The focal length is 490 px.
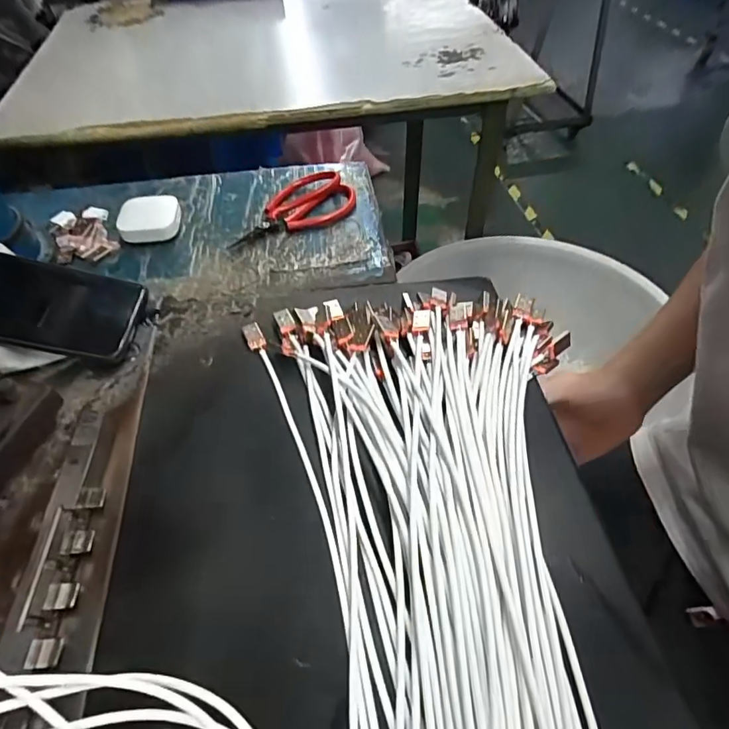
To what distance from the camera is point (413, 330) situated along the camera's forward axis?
1.089ft

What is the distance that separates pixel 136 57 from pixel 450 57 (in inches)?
31.57

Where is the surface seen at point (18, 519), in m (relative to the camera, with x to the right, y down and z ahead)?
(-0.191, 0.085, 0.270)

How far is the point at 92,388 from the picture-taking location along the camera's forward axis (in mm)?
326

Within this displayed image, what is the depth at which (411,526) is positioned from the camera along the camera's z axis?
0.24 meters

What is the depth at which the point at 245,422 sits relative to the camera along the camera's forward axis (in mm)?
311

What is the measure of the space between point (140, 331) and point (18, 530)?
0.495ft

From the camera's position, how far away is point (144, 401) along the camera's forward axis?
0.32 metres

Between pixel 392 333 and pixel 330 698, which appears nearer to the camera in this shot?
pixel 330 698

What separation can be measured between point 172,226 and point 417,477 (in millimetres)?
306

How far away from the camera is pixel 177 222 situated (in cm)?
42.5

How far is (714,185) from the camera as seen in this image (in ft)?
6.17

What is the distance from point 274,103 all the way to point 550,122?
1.18 metres

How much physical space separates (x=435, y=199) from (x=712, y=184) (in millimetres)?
1065

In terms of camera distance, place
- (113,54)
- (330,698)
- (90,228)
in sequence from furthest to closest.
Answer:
(113,54), (90,228), (330,698)

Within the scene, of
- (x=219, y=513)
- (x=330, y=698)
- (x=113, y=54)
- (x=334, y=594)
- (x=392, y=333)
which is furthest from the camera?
(x=113, y=54)

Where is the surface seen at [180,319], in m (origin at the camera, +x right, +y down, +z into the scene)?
(-0.137, -0.033, 0.365)

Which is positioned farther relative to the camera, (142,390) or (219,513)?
(142,390)

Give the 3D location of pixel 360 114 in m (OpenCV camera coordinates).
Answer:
(-0.006, -0.353, 0.691)

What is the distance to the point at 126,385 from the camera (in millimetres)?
325

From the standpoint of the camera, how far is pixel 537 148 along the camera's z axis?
6.505 ft

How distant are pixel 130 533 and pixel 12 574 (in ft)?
0.19

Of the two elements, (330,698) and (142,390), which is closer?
(330,698)
